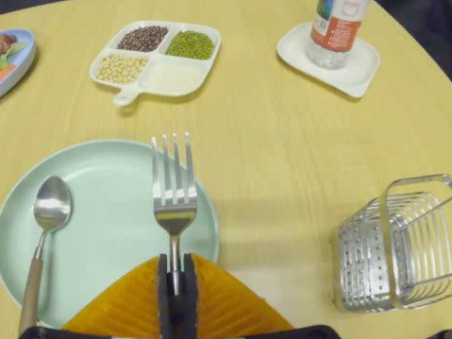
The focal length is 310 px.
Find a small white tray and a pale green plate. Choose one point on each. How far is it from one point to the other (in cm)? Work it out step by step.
Small white tray: pixel (162, 65), depth ≈ 39.4 cm
Pale green plate: pixel (112, 235), depth ≈ 24.7 cm
Gap in the image plane ≈ 20.5 cm
Depth gap = 39.4 - 24.7 = 14.7 cm
Distance = √(gap in the image plane² + depth gap²) = √(20.5² + 14.7²) = 25.2 cm
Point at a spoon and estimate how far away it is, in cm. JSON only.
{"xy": [53, 200], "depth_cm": 26.3}
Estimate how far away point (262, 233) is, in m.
0.243
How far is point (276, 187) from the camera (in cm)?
27.5
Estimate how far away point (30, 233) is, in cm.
24.3
